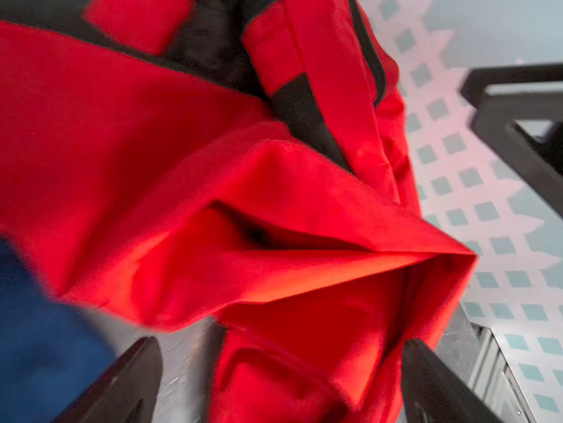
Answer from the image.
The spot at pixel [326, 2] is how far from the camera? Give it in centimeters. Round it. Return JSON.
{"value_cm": 23}

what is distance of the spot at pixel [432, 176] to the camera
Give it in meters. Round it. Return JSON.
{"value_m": 0.55}

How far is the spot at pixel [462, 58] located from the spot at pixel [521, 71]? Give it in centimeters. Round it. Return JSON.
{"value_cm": 34}

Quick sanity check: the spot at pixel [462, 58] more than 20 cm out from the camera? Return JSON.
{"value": true}

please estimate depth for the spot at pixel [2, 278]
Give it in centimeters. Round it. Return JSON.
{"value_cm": 19}

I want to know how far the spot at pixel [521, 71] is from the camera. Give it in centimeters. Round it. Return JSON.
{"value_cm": 17}

